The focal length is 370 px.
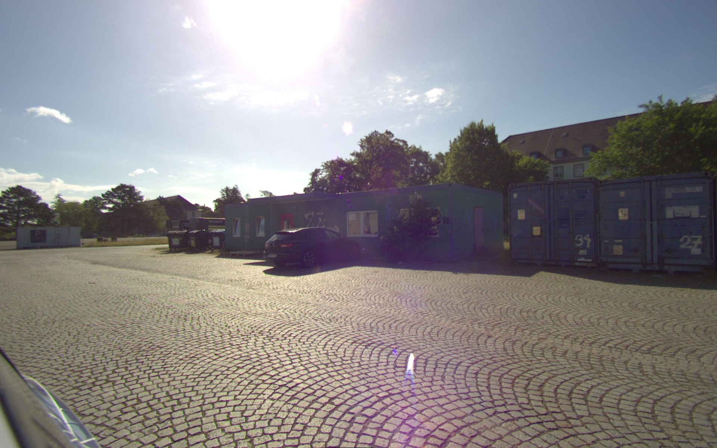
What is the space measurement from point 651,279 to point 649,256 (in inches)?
28.9

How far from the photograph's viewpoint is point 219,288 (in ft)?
33.9

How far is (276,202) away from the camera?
18.5m

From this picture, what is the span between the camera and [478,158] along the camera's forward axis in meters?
40.2

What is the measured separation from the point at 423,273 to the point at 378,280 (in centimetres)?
190

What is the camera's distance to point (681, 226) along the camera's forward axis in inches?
381

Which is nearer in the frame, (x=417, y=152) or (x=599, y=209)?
(x=599, y=209)

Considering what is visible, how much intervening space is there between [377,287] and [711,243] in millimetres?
8423

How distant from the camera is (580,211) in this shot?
11.2 m

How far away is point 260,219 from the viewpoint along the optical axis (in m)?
21.9

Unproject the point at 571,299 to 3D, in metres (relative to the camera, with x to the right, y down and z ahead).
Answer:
(4.28, 1.46, 7.28)

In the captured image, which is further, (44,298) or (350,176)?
(350,176)

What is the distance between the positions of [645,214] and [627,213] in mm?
424

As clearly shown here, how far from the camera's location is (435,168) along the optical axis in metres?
75.2

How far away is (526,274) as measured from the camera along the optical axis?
1093 cm

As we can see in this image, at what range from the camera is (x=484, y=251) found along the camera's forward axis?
16386 mm

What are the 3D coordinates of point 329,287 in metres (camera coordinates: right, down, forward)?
(-0.61, 1.68, 9.99)

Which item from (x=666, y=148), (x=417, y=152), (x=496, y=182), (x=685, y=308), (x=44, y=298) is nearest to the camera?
(x=685, y=308)

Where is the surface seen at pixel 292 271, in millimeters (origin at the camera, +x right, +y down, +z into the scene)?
(-2224, 1746, 13836)

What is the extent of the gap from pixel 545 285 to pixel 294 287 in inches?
252

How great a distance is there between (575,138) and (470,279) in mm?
67974

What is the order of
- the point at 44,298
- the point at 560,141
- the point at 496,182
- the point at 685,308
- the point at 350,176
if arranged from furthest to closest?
the point at 560,141
the point at 350,176
the point at 496,182
the point at 44,298
the point at 685,308

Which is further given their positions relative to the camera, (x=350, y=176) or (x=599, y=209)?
(x=350, y=176)
